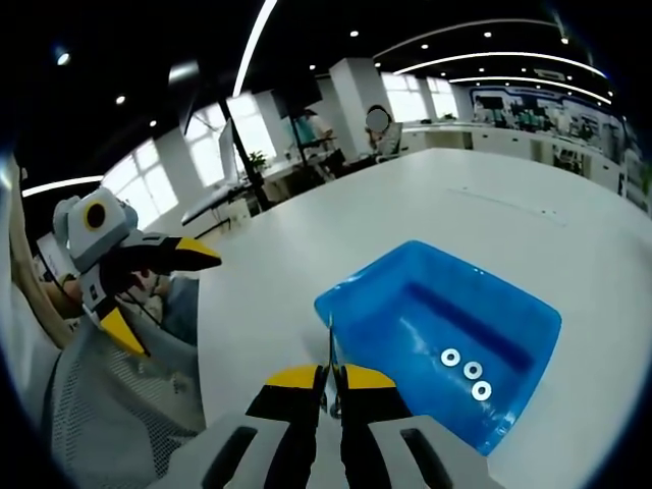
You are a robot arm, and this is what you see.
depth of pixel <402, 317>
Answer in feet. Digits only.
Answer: 0.6
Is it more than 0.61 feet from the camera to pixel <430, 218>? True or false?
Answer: true
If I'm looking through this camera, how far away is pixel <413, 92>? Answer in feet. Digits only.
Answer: 12.9
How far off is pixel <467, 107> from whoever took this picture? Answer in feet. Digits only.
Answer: 14.0
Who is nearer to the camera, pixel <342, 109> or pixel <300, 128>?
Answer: pixel <300, 128>
